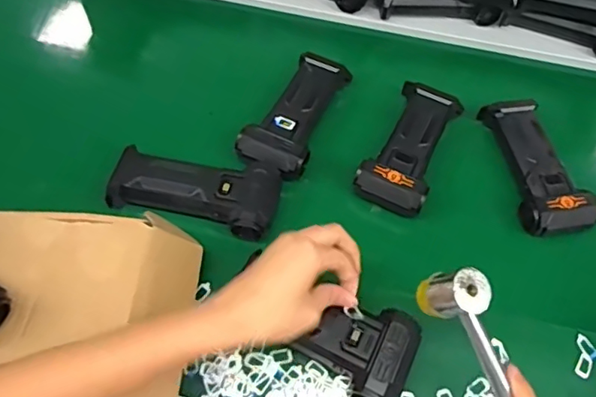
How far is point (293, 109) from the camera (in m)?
0.58
